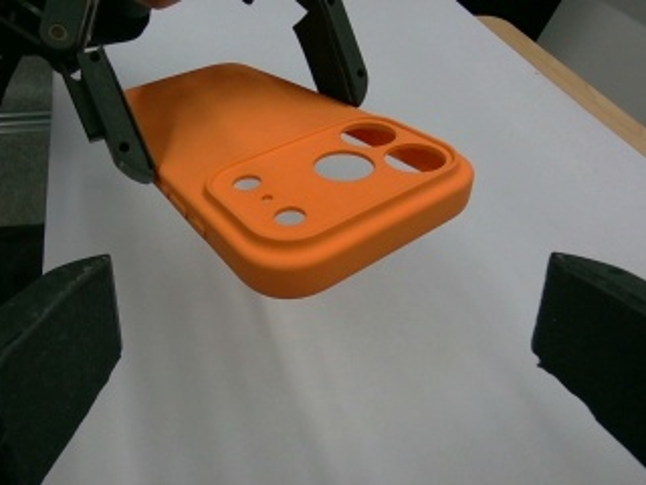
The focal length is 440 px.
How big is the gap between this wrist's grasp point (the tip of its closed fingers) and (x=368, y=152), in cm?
4.0

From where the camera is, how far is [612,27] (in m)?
1.400

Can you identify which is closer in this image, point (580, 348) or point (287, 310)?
point (580, 348)

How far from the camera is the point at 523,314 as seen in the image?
27.4 cm

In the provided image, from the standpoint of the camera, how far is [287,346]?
227 millimetres

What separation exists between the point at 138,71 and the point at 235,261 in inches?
13.04

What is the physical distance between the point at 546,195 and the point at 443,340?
18.0 cm

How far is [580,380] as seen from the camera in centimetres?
8.7

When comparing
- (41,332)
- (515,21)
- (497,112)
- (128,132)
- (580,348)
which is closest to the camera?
(41,332)

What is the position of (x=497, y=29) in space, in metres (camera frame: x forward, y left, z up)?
(0.623, -0.239, 0.294)

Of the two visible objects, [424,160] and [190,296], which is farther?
[190,296]

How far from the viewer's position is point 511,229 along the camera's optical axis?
0.325 m

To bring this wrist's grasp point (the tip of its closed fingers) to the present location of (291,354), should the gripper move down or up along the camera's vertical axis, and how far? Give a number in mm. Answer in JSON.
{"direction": "down", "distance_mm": 51}

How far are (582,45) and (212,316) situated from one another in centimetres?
169.2

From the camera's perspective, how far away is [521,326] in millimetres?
268

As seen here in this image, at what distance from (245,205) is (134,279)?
152 millimetres

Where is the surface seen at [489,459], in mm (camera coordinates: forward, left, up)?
(212, -78, -102)

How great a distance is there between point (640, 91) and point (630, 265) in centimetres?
134.5

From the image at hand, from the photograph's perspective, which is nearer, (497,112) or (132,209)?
(132,209)

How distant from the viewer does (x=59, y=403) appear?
6.2 cm

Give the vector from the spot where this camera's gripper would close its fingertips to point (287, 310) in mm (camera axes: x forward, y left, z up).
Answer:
(129, 19, -31)

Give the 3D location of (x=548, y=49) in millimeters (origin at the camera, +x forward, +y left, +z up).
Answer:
(1597, -784, 676)

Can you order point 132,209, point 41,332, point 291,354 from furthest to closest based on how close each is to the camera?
point 132,209 > point 291,354 > point 41,332

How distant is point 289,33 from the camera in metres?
0.464

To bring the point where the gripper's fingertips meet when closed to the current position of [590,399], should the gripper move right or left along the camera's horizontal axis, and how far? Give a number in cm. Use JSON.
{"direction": "right", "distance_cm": 5.0}

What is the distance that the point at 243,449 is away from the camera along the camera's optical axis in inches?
7.48
